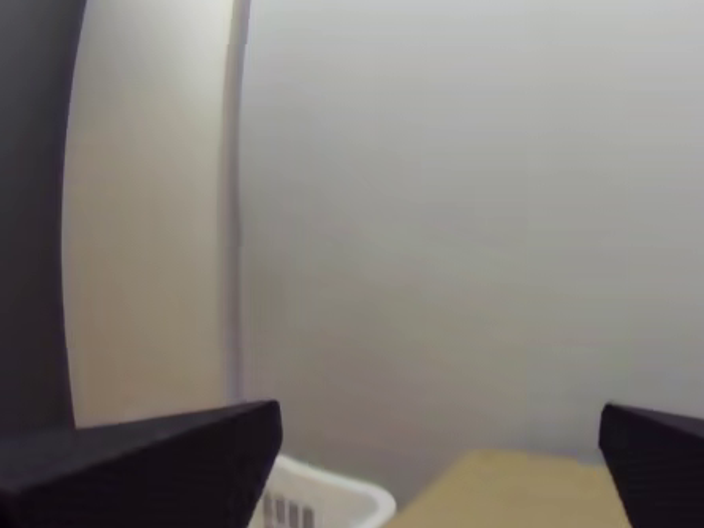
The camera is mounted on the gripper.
Could you tell me how far apart pixel (651, 272) and pixel (470, 185) really are?
Answer: approx 23.4 centimeters
From pixel (18, 185), how far is pixel (250, 263)?
Answer: Around 61.5 centimeters.
Can you see whether pixel (18, 185) or pixel (470, 185) is farther from the camera?
Answer: Pixel (18, 185) sits farther back.
Which is farther out, pixel (250, 263) or pixel (470, 120)?
Answer: Pixel (250, 263) is farther.
Distance of pixel (470, 120) relative to pixel (133, 215)?
Answer: Roughly 63.2 centimeters.
how about pixel (133, 215), is it farther than 57 centimeters from the camera
Answer: yes
How far is pixel (651, 272) from where the picture was taken?
Answer: Approximately 52.6 centimeters.
In this picture, how far from the camera is pixel (76, 33)?
Answer: About 107.1 centimeters from the camera.
